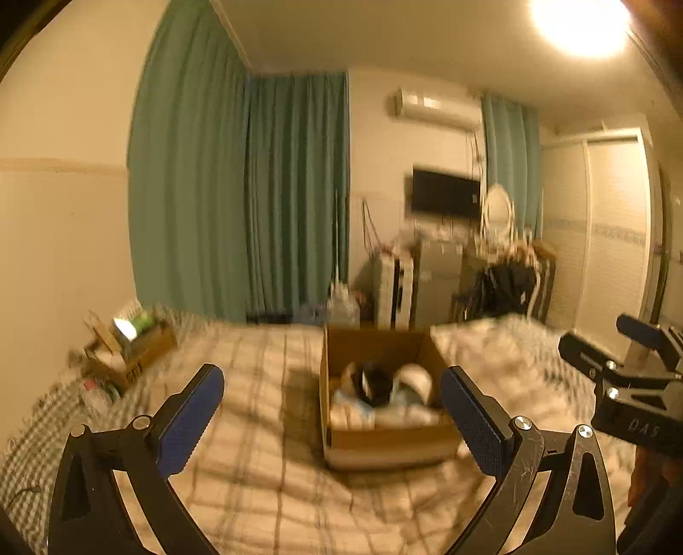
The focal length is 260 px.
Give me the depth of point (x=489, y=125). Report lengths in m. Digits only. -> 1.950
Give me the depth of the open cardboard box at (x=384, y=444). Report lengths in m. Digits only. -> 0.262
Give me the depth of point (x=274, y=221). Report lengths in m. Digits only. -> 2.283
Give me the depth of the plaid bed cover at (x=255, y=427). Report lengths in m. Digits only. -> 0.308
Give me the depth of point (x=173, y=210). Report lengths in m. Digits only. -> 1.024
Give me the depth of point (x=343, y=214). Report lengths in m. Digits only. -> 2.279
